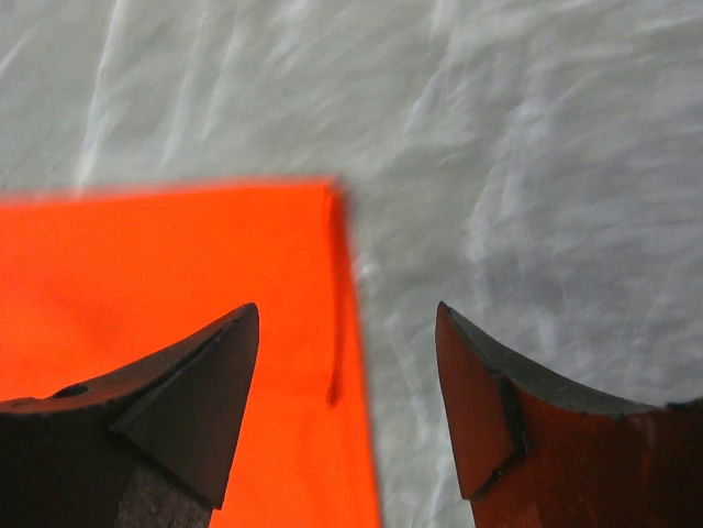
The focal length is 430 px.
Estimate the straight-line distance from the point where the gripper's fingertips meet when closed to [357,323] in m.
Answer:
0.075

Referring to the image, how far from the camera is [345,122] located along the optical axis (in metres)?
0.215

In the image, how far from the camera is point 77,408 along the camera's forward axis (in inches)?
2.45

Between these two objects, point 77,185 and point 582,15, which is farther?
point 77,185

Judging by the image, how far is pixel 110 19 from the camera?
21.7 cm

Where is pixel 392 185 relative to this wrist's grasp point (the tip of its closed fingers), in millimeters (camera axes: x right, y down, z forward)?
(22, -56, 67)

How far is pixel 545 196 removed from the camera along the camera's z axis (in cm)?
21.2

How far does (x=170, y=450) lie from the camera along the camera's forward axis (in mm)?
83

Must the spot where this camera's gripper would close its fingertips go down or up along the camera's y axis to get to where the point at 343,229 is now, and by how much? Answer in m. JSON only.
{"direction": "up", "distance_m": 0.035}

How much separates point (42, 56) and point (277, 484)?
0.840 ft

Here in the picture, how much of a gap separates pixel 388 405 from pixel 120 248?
16.3 cm

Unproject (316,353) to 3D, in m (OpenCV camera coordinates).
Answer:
(-0.022, 0.048, 0.225)

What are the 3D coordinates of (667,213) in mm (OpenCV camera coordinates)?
(151, -23, 209)

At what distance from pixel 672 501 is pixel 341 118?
0.660 ft

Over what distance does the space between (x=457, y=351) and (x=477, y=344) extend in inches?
0.44

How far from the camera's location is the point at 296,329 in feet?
0.737

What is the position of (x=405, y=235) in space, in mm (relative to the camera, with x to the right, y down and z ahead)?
(23, -13, 218)

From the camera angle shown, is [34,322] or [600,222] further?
[34,322]

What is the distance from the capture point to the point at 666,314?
214 millimetres

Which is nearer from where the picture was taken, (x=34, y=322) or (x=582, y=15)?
(x=582, y=15)

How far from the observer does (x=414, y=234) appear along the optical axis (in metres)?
0.217

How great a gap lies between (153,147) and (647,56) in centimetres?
24.7

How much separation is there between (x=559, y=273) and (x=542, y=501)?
0.551 ft

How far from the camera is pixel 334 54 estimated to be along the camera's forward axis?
0.695 feet

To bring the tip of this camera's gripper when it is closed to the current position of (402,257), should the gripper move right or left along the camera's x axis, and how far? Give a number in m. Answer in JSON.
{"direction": "right", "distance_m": 0.027}
